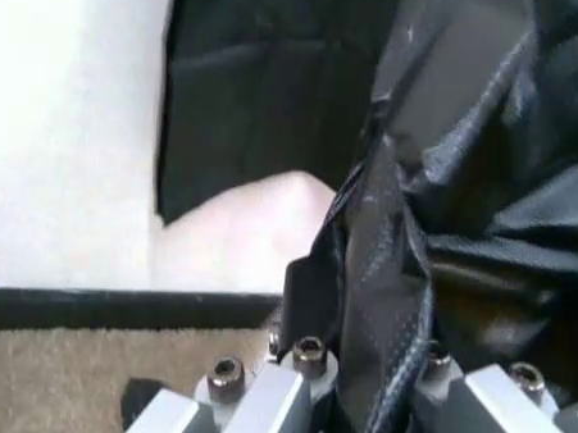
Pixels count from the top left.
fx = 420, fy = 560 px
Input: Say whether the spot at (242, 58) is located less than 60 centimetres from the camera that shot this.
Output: Yep
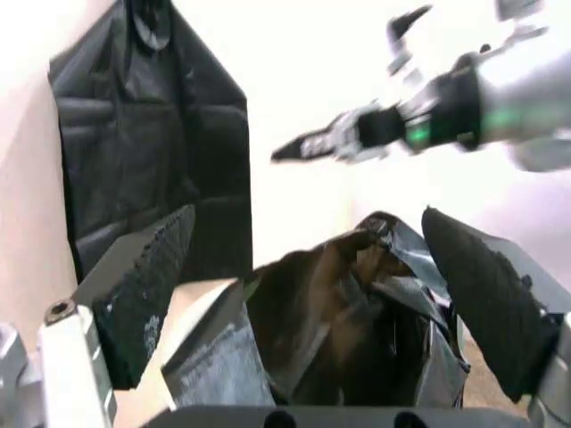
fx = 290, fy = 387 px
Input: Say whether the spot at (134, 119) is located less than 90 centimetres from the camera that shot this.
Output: Yep
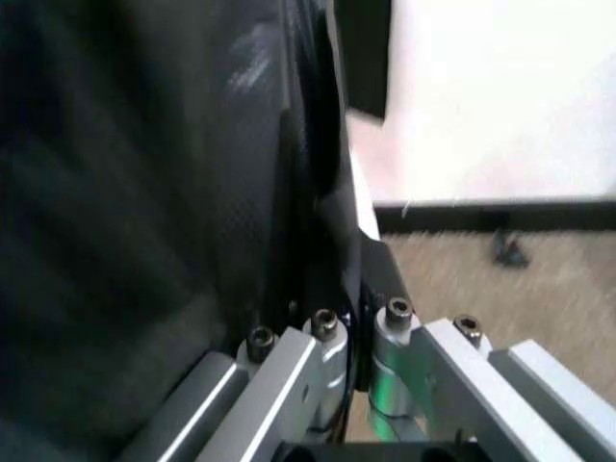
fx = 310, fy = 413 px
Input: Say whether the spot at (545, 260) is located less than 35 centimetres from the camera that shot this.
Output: Nope
